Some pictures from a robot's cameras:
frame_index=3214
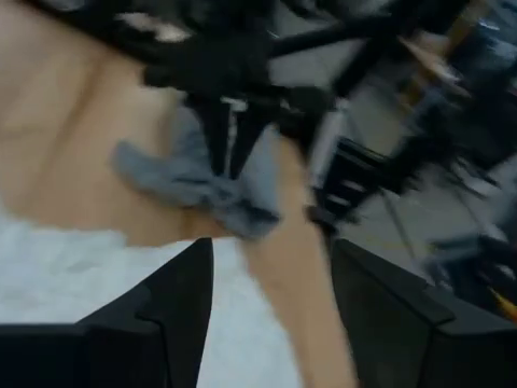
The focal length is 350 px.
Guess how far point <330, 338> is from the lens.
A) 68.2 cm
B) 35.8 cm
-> B)
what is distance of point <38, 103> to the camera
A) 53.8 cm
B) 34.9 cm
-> B)
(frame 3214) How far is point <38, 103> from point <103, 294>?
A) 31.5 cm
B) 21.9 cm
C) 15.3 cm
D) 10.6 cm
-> B)
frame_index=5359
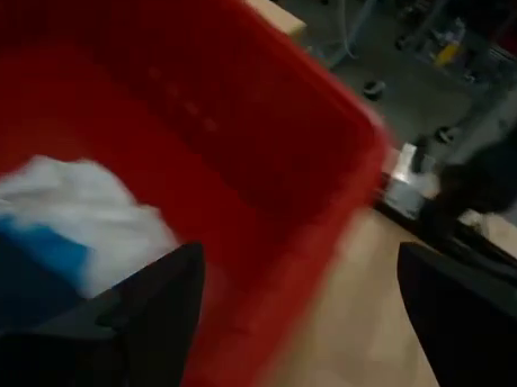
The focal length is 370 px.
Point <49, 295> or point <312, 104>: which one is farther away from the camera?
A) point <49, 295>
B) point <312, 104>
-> B)
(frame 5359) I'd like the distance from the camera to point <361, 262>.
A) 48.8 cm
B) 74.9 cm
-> A)
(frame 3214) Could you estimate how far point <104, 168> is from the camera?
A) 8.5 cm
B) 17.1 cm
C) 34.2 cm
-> C)
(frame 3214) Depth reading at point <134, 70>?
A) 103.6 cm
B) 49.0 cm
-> B)
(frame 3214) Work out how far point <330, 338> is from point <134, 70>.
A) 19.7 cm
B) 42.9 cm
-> B)
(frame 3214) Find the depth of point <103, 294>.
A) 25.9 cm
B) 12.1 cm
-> A)
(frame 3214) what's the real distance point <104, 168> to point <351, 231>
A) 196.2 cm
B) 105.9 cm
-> A)
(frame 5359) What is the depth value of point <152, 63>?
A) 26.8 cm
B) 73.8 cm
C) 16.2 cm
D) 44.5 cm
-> D)
